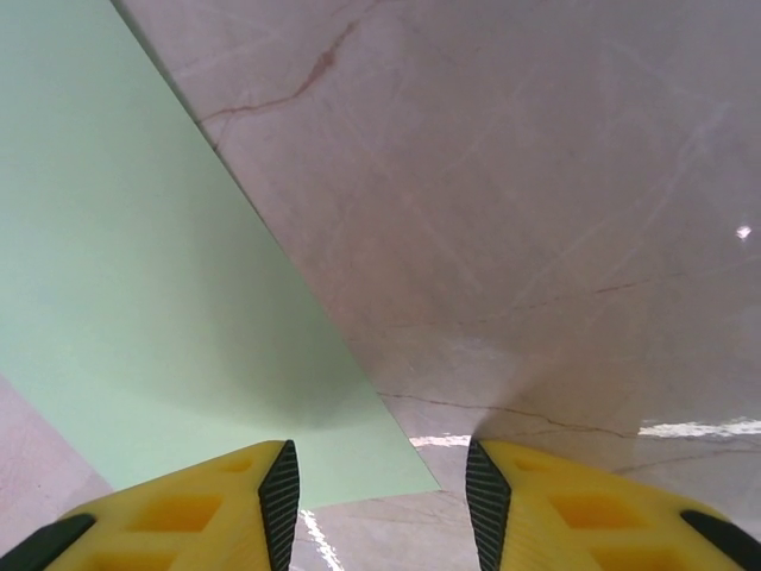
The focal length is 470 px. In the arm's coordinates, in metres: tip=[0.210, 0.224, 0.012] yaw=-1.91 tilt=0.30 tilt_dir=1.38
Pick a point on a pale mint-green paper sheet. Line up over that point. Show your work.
Pale mint-green paper sheet: pixel (164, 336)
Spot straight below the gripper: (388, 445)
Offset right in the image ≈ -0.050 m
Offset up in the image ≈ 0.018 m
Image right, in the arm's axes = (cos(yaw), sin(yaw)) = (cos(-1.91), sin(-1.91)) = (-0.333, -0.943)
Image up, in the arm's axes = (-sin(yaw), cos(yaw)) = (0.943, -0.333)
Move = offset right · image right + offset up · image up = -0.050 · (-0.333, -0.943) + 0.018 · (0.943, -0.333) = (0.034, 0.041) m
Target = tip + move = (0.210, 0.224) + (0.034, 0.041) = (0.244, 0.265) m
Length of the move = √(0.034² + 0.041²) = 0.053 m
Lined up to begin with (within 0.02 m)? 0.053 ≥ 0.02, so no
